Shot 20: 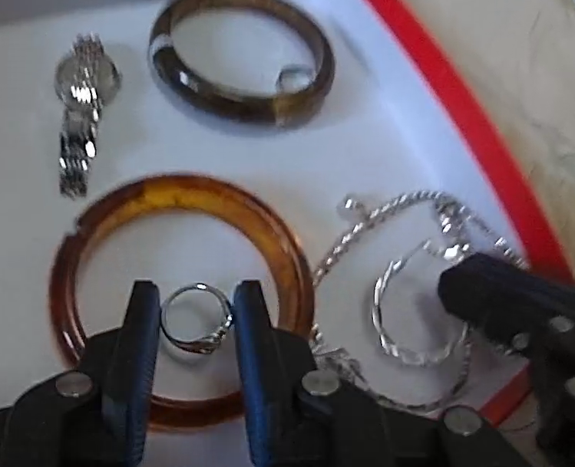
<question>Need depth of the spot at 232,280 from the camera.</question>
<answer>~0.143 m</answer>
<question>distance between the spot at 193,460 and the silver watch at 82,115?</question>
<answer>~0.116 m</answer>
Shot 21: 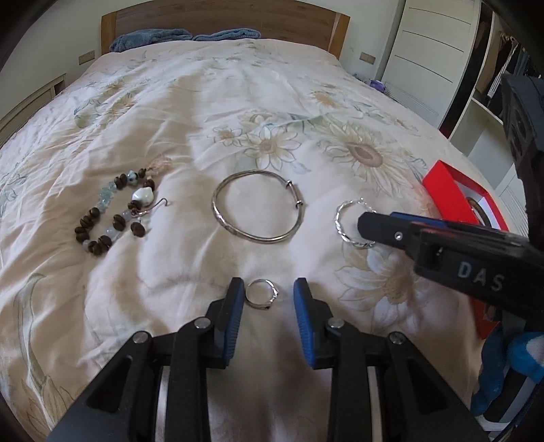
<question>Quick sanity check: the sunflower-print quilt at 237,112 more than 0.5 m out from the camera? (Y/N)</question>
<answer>N</answer>
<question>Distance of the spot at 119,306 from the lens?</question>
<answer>~0.090 m</answer>
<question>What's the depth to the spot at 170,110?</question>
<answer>~0.195 m</answer>
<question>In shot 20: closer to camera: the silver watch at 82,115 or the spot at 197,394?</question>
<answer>The spot at 197,394</answer>
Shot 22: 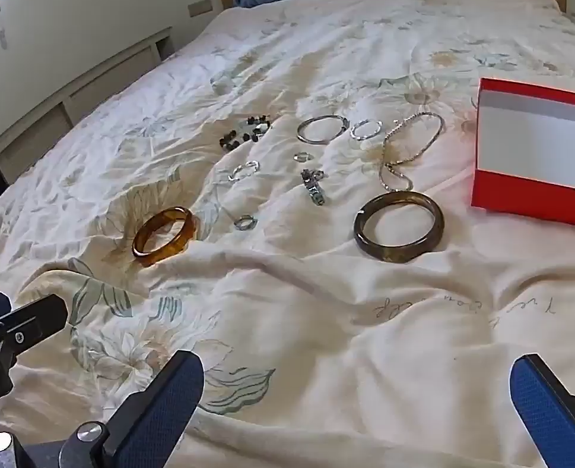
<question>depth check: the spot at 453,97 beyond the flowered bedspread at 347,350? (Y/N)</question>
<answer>Y</answer>
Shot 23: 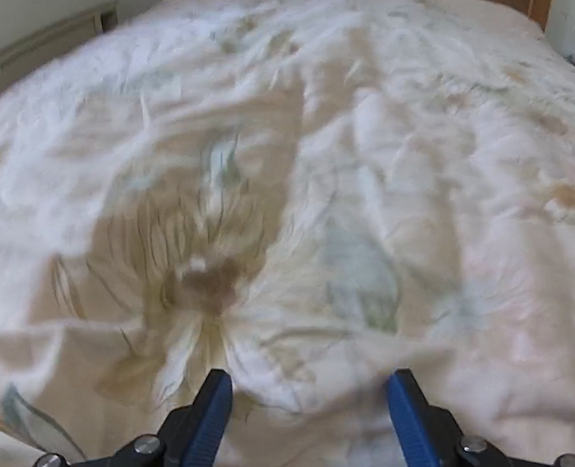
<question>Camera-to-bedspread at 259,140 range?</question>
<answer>~0.230 m</answer>
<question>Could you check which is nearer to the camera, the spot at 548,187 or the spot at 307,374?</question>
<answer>The spot at 307,374</answer>
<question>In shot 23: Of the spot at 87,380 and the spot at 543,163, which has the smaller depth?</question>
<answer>The spot at 87,380</answer>
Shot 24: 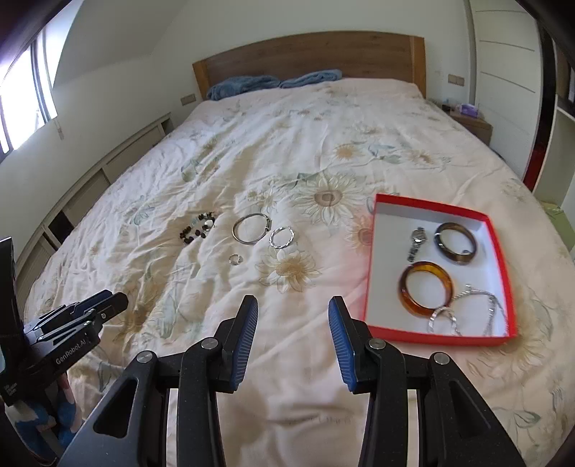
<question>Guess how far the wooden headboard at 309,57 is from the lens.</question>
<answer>~1.207 m</answer>
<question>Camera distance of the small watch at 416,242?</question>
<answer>~0.284 m</answer>
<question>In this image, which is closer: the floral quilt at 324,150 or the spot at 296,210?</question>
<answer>The spot at 296,210</answer>
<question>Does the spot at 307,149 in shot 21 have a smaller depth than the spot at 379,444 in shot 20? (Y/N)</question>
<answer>N</answer>
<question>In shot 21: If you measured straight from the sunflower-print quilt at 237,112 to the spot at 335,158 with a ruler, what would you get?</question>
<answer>~0.135 m</answer>
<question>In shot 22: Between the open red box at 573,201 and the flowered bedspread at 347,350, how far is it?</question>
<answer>~0.211 m</answer>
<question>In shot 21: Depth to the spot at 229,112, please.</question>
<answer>~0.230 m</answer>
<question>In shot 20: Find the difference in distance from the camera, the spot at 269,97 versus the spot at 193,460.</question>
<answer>~0.050 m</answer>
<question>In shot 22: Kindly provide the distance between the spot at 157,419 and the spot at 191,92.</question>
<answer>~0.746 m</answer>
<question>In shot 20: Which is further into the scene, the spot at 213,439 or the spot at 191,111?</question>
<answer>The spot at 191,111</answer>
